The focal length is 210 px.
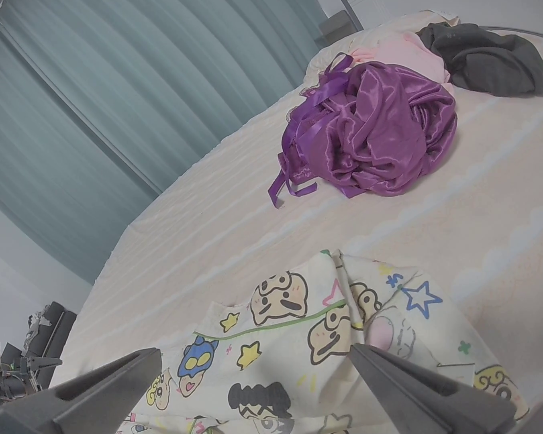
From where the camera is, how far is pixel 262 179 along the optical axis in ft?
1.303

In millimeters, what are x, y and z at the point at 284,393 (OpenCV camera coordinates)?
(10, 100, 93)

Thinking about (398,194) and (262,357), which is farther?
(398,194)

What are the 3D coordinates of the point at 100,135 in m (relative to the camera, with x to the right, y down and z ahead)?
(-1.201, -0.637, 1.171)

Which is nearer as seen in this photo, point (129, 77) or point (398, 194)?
point (398, 194)

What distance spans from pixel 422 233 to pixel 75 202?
2.154 metres

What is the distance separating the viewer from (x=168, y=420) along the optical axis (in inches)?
4.65

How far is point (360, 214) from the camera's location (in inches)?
7.89

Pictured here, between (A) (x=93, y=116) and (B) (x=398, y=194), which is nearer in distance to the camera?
(B) (x=398, y=194)

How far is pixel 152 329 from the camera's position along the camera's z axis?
25.4 centimetres

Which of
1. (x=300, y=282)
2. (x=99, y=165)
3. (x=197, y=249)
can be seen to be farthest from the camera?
(x=99, y=165)

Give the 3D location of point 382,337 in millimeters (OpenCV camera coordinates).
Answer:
(74, 74, 113)

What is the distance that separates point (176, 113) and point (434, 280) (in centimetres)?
153.6

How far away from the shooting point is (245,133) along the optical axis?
852mm

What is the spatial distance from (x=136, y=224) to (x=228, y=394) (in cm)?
123.8

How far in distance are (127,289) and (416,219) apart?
590mm

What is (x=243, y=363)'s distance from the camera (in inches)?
4.79

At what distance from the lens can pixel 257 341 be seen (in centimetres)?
12.9

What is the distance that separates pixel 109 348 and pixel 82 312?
625mm

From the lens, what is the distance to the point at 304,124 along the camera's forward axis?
0.881 ft

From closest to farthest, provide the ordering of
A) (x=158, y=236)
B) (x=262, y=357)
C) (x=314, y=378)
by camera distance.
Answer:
(x=314, y=378) → (x=262, y=357) → (x=158, y=236)

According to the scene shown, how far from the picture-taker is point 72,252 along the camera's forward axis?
5.085 ft

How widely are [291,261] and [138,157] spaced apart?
61.54 inches
